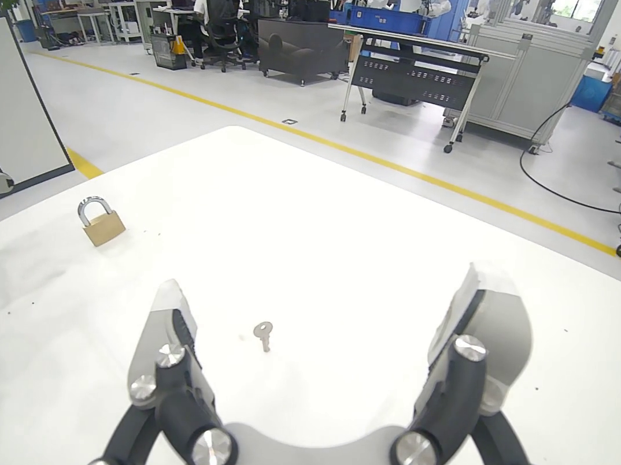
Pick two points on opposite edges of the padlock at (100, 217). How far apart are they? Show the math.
True span ≈ 4.1 cm
Edges: (84, 227), (112, 210)
Span in the image = sqrt((112 - 84)^2 + (227 - 210)^2) = 33 px
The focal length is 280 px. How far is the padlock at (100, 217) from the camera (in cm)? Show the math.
Distance = focal length * true span / span in the image = 280 * 4.1 / 33 = 34.8 cm
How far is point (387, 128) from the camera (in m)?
2.669
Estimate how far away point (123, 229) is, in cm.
38.5
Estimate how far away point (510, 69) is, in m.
2.189
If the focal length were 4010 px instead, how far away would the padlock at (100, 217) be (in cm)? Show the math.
Distance = focal length * true span / span in the image = 4010 * 4.1 / 33 = 498.2 cm
